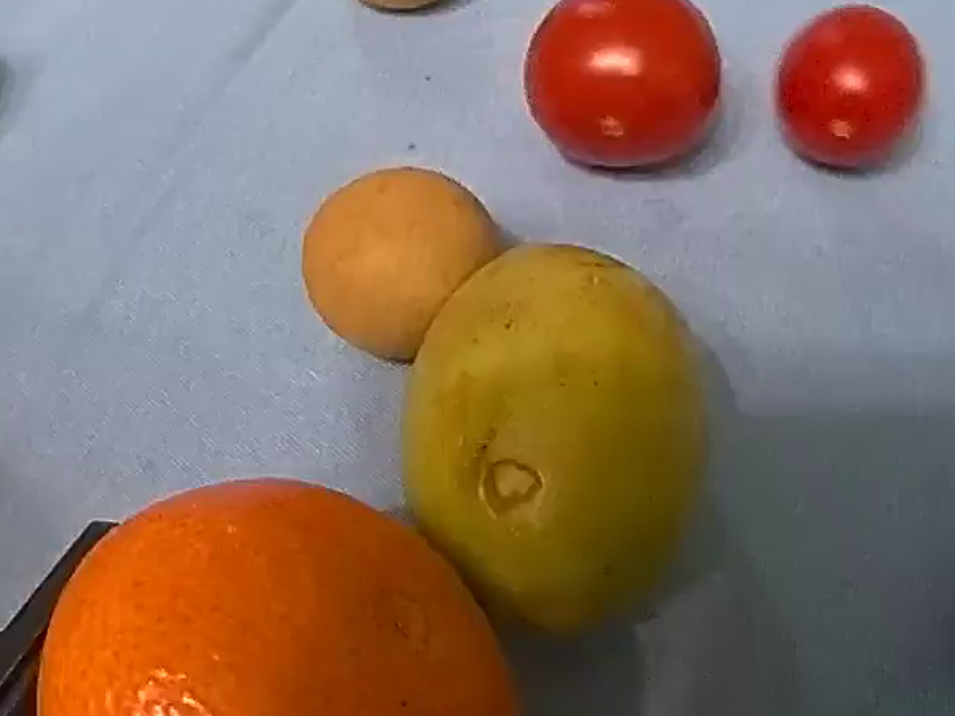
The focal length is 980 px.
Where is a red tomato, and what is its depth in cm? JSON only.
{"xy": [626, 54], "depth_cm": 14.3}
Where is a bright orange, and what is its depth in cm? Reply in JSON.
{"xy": [275, 704], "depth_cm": 6.7}
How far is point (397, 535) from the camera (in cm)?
8.5
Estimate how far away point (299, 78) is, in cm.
17.2
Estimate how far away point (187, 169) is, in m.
0.157
